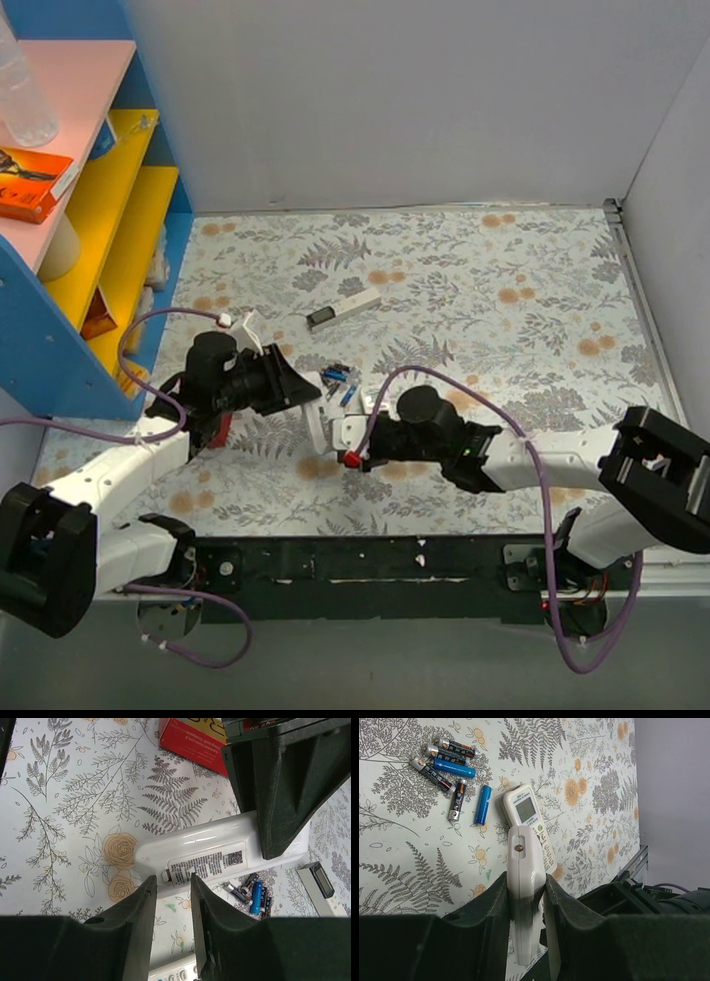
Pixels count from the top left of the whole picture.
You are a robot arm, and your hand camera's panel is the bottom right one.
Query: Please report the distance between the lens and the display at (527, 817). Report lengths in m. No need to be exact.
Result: roughly 0.26 m
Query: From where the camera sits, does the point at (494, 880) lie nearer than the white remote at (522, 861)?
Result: no
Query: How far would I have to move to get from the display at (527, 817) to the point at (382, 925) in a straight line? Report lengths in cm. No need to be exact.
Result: roughly 24 cm
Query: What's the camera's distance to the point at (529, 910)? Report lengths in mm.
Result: roughly 122 mm
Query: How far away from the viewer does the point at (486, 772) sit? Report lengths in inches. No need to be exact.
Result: roughly 10 in
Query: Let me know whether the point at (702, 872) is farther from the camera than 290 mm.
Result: yes
